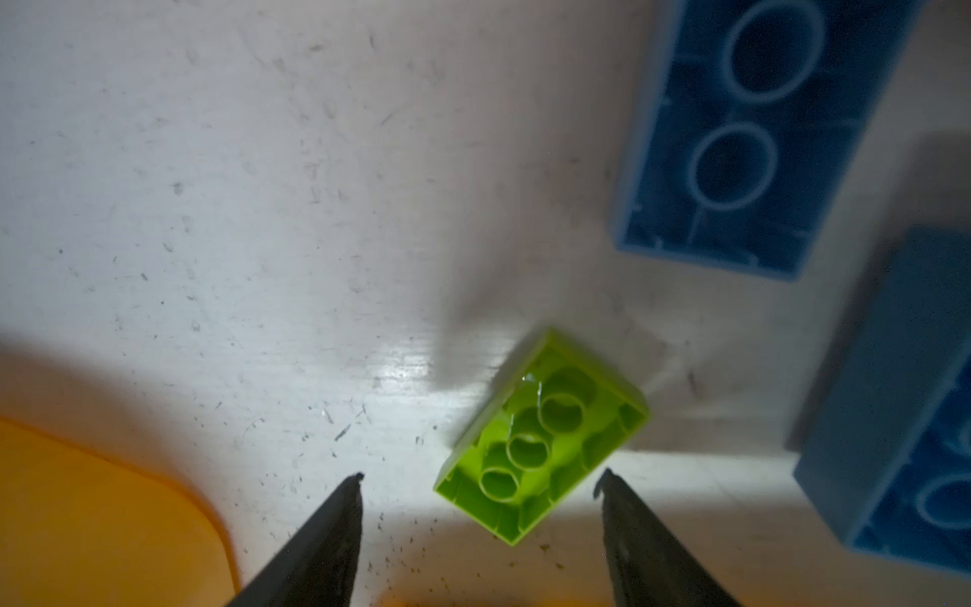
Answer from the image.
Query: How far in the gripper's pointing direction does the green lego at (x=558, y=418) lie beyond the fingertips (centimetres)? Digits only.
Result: 0.9
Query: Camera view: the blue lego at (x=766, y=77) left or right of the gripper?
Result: right
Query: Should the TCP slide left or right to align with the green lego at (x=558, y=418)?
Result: right
